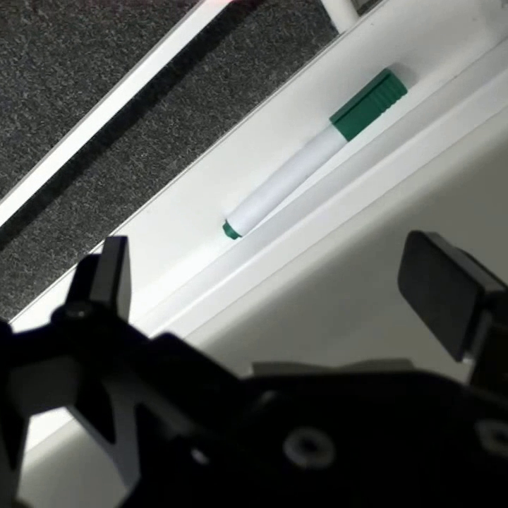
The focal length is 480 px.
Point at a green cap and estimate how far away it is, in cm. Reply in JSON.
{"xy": [374, 99], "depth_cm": 27.8}
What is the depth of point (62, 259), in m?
1.16
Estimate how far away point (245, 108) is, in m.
1.00
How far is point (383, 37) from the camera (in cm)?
26.8
